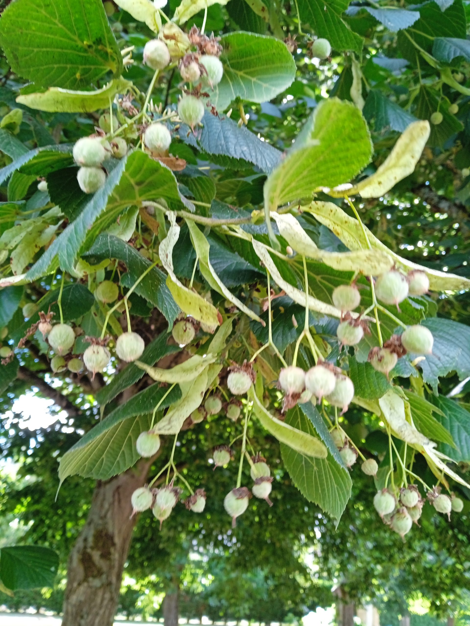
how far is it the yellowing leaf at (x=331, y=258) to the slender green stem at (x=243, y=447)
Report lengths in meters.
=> around 0.083 meters
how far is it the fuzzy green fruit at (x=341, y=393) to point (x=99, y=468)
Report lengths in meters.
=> around 0.116 meters
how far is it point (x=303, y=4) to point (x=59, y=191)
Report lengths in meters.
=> around 0.165 meters
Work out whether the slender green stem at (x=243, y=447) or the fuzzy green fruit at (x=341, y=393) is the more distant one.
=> the slender green stem
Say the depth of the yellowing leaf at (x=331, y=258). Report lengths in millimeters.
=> around 149 millimeters
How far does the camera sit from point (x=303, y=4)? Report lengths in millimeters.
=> around 300 millimeters
